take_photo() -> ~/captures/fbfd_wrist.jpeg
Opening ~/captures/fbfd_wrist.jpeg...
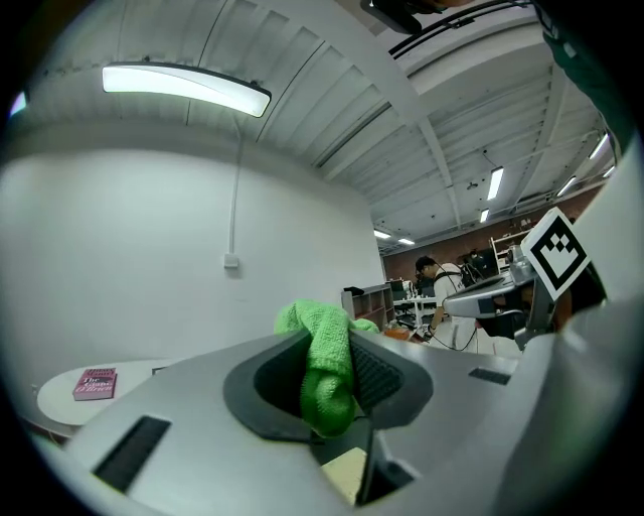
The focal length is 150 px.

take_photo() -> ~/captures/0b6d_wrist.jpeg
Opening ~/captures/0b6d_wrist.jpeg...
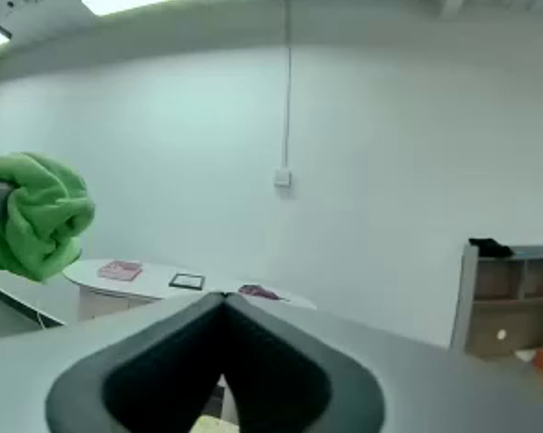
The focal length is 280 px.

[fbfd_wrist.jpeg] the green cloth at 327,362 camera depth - 0.09 m
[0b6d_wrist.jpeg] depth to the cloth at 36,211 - 0.16 m
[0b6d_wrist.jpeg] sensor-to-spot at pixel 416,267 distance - 1.39 m
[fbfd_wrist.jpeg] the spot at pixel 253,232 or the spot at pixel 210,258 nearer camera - the spot at pixel 210,258
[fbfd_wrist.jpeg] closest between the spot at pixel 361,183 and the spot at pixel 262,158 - the spot at pixel 262,158
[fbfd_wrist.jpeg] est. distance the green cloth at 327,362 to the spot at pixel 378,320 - 1.91 m
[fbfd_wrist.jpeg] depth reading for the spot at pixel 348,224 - 1.81 m
